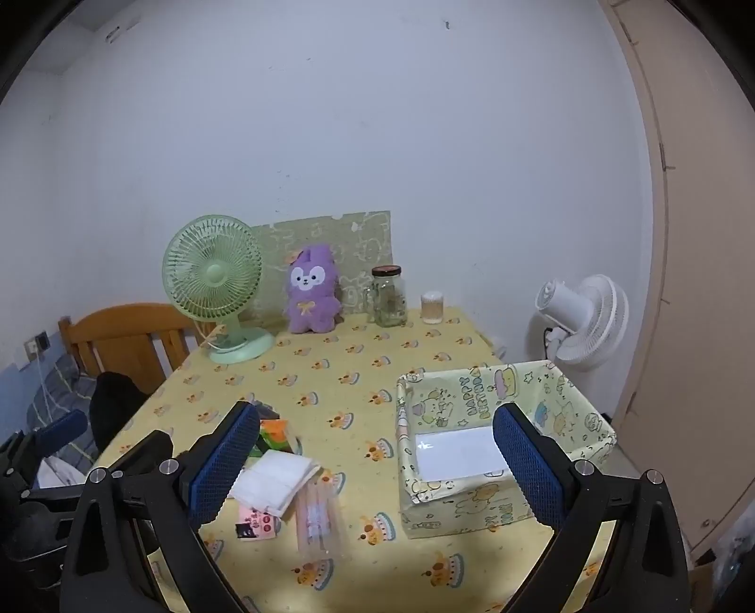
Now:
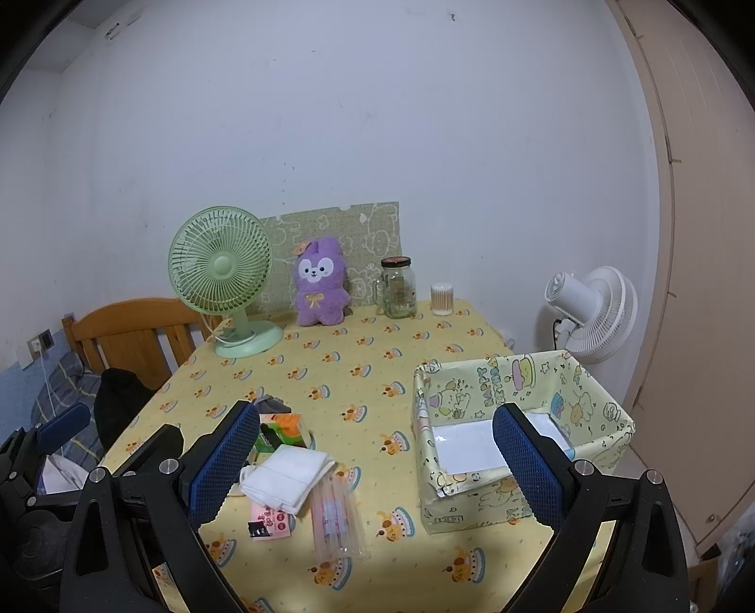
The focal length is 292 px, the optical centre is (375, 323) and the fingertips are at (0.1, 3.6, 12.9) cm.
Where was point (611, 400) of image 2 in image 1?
[593, 410]
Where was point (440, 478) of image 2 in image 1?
[415, 485]
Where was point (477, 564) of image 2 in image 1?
[456, 569]
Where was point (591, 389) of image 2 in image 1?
[574, 399]
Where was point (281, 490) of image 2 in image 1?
[269, 494]
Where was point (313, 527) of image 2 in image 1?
[297, 530]
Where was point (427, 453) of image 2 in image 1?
[404, 461]
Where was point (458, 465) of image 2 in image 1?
[440, 472]
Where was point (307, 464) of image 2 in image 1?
[293, 468]
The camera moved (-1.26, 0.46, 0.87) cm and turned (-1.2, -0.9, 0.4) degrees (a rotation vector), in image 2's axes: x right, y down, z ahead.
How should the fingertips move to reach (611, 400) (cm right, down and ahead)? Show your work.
Same point in image 1: (593, 410)
Lens distortion: too large to triangulate
Estimated depth ≈ 20.5 cm
Right of the camera ≈ 22.8 cm
Down from the camera ≈ 7.4 cm
From the fingertips = (right, down, depth) − fingertips = (22.8, 7.4, 20.5) − (0.1, 3.6, 12.9) = (22.7, 3.8, 7.6) cm
Would closing now pinch that exact spot? no
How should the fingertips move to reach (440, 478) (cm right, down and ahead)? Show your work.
Same point in image 1: (415, 485)
Lens distortion: too large to triangulate
Estimated depth ≈ 17.3 cm
Right of the camera ≈ 4.4 cm
Down from the camera ≈ 10.5 cm
From the fingertips = (right, down, depth) − fingertips = (4.4, 10.5, 17.3) − (0.1, 3.6, 12.9) = (4.3, 6.9, 4.4) cm
Would closing now pinch that exact spot? no
